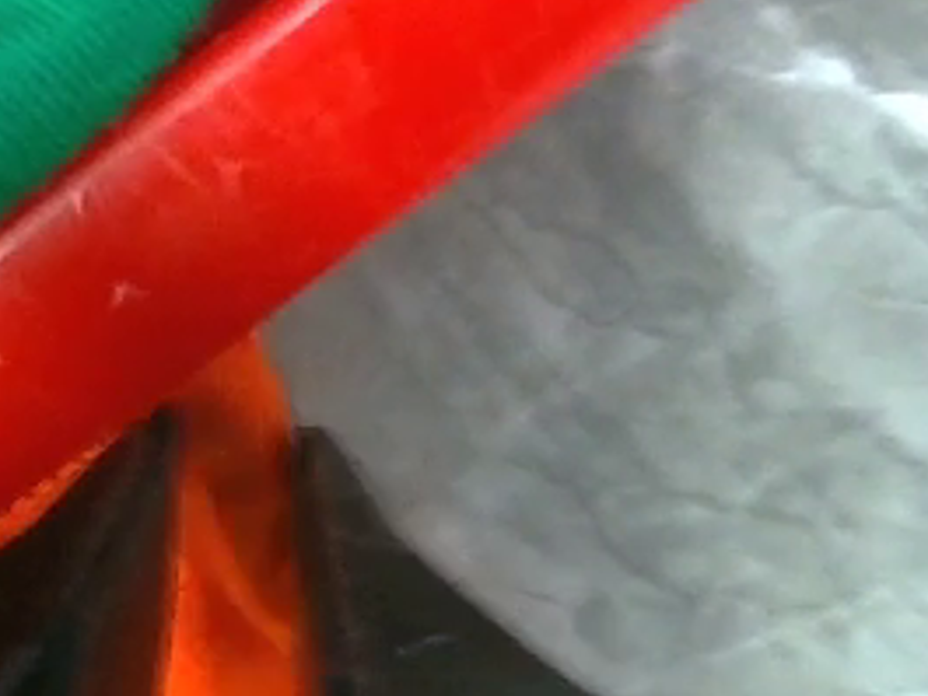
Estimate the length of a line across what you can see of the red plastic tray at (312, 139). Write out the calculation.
Actual span ≈ 1.4 cm
Edges: (228, 30), (380, 226)
Apparent span = sqrt((380 - 228)^2 + (226 - 30)^2) = 248 px
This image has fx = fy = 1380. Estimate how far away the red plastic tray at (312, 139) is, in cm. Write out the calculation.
Depth = focal length * actual span / apparent span = 1380 * 1.4 / 248 = 7.8 cm
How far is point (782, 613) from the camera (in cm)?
15.8
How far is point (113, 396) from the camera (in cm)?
7.8
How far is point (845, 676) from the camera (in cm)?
15.9
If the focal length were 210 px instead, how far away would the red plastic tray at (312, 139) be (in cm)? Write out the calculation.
Depth = focal length * actual span / apparent span = 210 * 1.4 / 248 = 1.2 cm
